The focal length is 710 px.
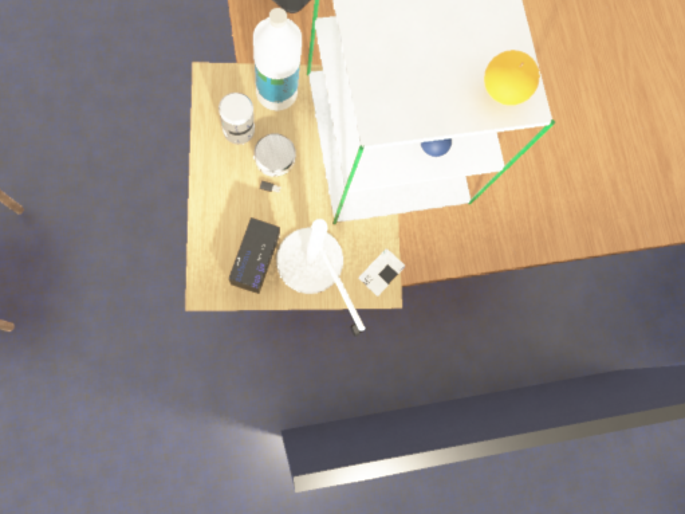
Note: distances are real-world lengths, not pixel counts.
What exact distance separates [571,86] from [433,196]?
423 millimetres

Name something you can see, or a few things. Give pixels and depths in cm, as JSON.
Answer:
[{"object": "card", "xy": [382, 271], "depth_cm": 144.5}, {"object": "can", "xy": [275, 155], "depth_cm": 143.4}, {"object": "bottle", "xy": [276, 61], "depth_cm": 126.5}]

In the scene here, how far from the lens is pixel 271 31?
3.999ft

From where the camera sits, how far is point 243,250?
4.419ft

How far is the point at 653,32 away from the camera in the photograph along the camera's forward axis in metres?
1.616

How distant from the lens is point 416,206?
1470 mm

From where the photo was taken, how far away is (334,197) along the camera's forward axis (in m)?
1.456

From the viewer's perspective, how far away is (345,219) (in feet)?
4.757

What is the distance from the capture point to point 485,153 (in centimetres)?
126.6

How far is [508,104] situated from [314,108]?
58.3cm

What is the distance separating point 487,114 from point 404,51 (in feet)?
0.510

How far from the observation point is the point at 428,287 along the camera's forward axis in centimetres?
240.6

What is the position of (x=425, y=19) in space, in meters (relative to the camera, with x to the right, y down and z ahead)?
(0.126, -0.360, 1.057)

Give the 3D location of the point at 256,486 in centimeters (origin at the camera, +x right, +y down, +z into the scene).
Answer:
(-26.5, 70.8, 223.4)
